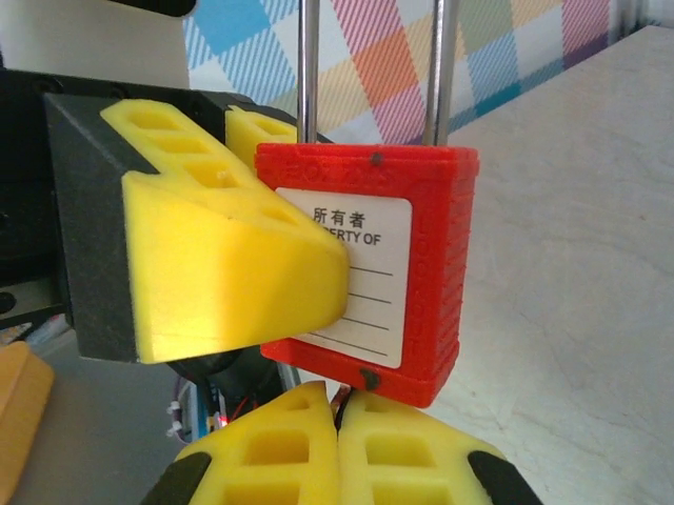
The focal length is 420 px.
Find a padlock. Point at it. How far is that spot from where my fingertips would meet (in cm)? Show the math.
Where the fingertips would meet: pixel (338, 409), depth ≈ 9.3 cm
Padlock: pixel (396, 202), depth ≈ 6.6 cm
Ahead = object depth - fingertip depth = 6.6 - 9.3 = -2.7 cm
Right of the fingertips ≈ 0.9 cm
Down from the fingertips ≈ -4.3 cm
Straight-line distance = √(ahead² + right² + down²) = √((-2.7)² + 0.9² + (-4.3)²) = 5.2 cm
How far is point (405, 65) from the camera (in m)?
0.640
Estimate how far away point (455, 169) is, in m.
0.062
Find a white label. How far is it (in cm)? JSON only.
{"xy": [373, 225], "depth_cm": 6.9}
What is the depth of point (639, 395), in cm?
31.1
